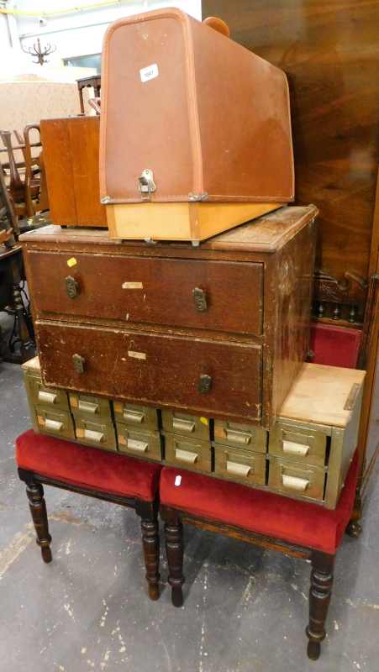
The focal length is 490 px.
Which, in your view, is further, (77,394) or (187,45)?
(77,394)

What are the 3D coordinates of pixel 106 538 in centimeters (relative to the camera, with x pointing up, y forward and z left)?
(-85, 206, 35)

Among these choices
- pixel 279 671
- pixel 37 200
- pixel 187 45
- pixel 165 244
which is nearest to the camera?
pixel 187 45

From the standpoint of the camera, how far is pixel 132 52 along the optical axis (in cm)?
108

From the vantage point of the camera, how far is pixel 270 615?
1688 millimetres

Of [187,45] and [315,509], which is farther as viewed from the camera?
[315,509]

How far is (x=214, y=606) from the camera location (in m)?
1.73

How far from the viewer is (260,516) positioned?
143cm

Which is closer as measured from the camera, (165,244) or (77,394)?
(165,244)

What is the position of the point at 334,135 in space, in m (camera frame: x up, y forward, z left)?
(0.66, 1.61, -0.48)

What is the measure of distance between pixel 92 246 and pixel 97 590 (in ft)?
4.26

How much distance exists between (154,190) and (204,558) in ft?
4.81

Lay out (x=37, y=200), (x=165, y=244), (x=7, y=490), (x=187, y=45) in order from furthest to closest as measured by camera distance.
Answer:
(x=37, y=200) → (x=7, y=490) → (x=165, y=244) → (x=187, y=45)

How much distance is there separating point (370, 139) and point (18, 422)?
7.90 feet

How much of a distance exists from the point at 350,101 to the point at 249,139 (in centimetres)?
49

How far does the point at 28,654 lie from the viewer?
1.61 meters

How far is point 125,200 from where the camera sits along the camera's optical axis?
3.85 feet

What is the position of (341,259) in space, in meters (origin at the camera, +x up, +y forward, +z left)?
(0.27, 1.74, -0.54)

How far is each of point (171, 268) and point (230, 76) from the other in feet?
1.61

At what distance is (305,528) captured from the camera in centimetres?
138

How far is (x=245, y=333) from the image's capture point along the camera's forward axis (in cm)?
122

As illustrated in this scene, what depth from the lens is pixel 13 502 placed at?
2.30 m

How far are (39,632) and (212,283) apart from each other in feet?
4.49
